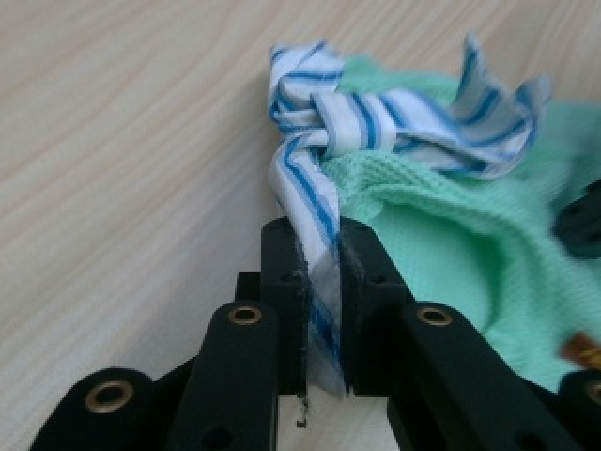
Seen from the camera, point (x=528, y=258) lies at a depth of 140 millimetres.
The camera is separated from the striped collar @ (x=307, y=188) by 110 millimetres.
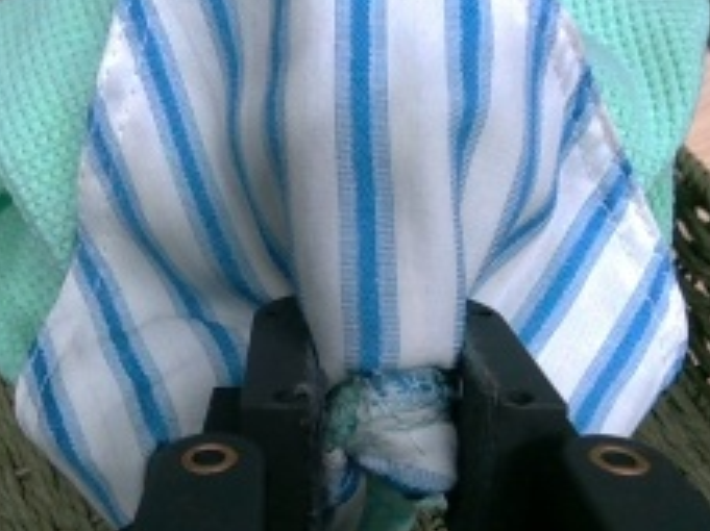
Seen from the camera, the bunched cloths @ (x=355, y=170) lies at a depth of 87 millimetres.
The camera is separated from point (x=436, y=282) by 89 millimetres.
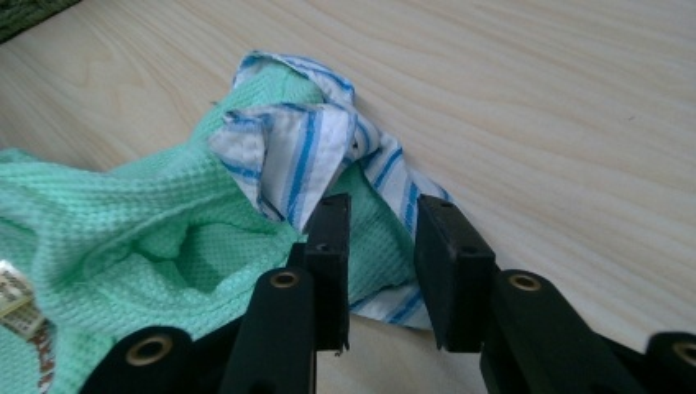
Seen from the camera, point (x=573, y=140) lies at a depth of 156 millimetres.
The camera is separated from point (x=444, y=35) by 198 millimetres.
